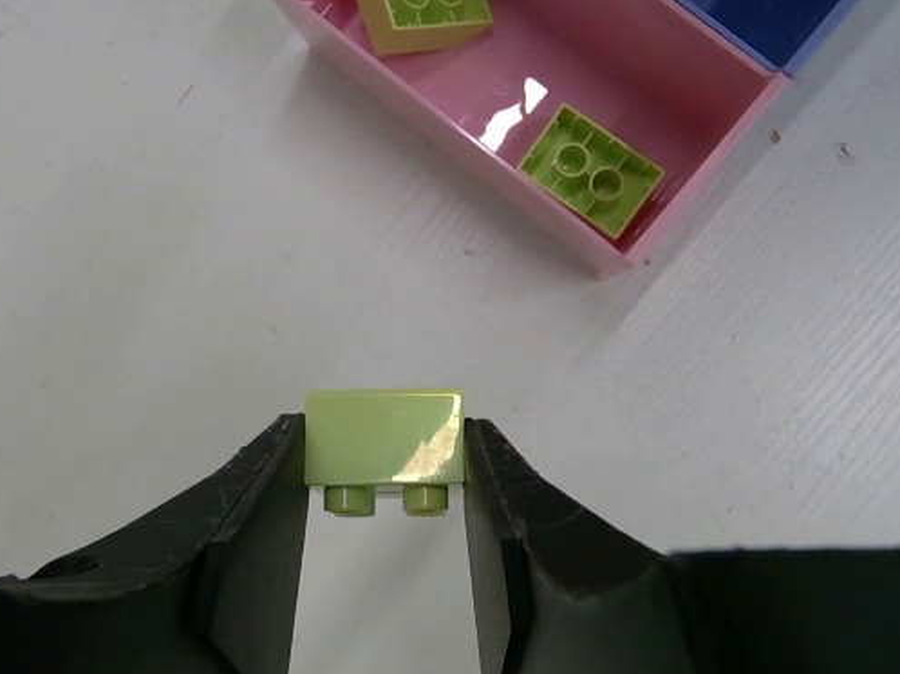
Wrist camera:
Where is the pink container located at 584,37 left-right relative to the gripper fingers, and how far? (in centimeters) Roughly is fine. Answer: 8 cm right
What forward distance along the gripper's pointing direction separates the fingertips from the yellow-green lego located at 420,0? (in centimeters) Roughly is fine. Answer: 21 cm
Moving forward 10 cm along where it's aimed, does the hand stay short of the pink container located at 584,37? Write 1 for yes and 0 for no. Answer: 1
